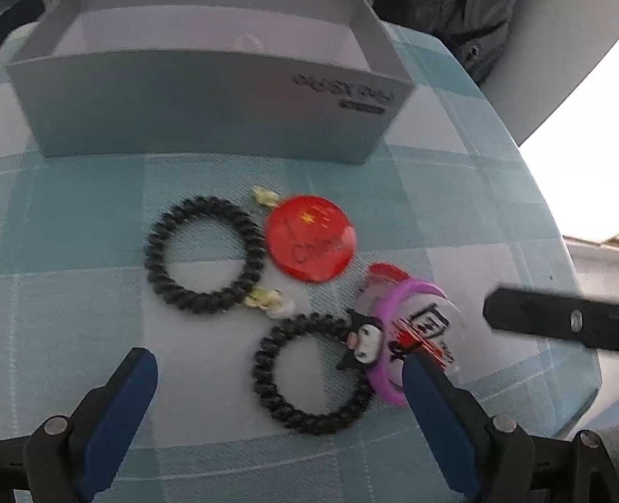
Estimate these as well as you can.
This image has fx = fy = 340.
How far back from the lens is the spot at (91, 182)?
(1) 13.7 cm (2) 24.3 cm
(1)
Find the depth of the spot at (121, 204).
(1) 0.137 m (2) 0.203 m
(1)
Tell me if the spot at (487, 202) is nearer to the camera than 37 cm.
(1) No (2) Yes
(2)
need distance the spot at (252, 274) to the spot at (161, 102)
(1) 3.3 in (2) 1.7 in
(1)
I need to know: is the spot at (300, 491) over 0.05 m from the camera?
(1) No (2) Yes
(2)
